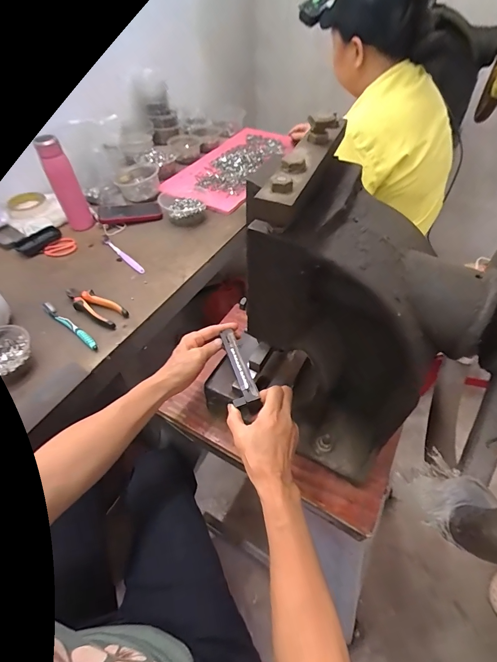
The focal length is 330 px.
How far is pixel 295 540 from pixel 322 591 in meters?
0.049

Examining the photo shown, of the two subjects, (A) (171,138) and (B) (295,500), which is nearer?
(B) (295,500)

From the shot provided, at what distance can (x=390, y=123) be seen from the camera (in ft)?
2.340

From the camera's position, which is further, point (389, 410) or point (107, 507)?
point (107, 507)

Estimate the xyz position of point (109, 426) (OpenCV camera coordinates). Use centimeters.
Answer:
(-19.1, 13.1, 46.0)

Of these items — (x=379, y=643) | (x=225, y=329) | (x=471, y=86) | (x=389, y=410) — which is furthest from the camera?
(x=471, y=86)

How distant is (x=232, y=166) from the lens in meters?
1.064

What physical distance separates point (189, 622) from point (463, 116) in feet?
5.140

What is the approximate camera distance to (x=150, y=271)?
2.576 ft

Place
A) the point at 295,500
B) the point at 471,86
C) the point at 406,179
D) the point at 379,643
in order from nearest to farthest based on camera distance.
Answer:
the point at 295,500
the point at 406,179
the point at 379,643
the point at 471,86

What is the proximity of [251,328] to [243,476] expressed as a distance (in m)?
0.838

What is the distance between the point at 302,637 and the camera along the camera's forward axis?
0.314 metres

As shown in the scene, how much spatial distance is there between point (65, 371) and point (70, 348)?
6.2 centimetres

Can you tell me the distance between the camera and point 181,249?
82.6cm

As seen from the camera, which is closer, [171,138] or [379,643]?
[379,643]

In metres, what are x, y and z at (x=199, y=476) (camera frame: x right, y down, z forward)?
(-0.167, 0.496, 1.136)

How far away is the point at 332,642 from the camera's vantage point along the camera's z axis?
12.19 inches

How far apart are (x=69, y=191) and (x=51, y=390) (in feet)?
1.797

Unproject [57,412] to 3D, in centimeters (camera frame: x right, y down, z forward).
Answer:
(-32.5, 13.8, 56.8)

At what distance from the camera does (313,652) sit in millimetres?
306

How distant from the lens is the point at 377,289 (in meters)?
0.305

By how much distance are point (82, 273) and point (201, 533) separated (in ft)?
1.945

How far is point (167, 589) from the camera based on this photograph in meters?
0.509
